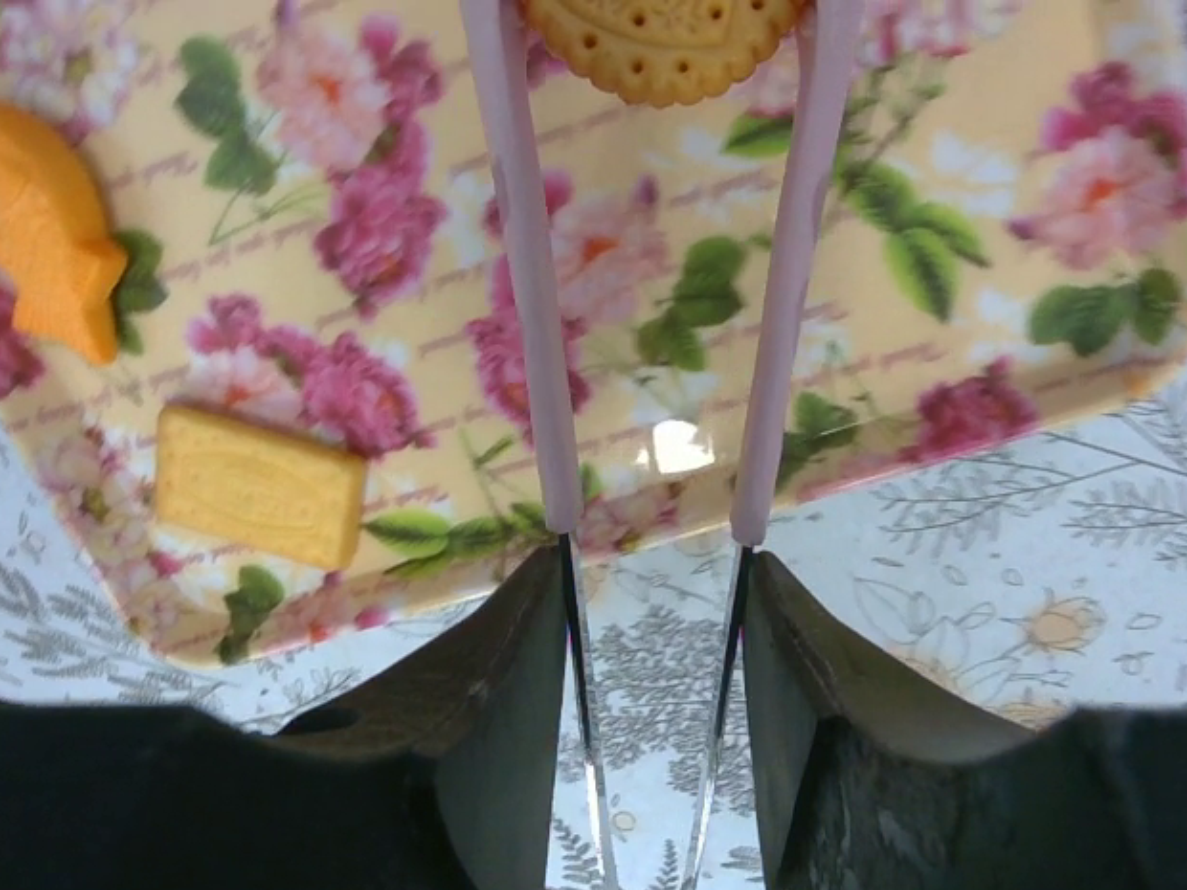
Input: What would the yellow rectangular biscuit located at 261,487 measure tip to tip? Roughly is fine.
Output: 6 centimeters
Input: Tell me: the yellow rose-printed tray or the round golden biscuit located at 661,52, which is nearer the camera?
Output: the round golden biscuit
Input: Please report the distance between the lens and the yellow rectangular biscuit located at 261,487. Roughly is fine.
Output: 22 centimeters
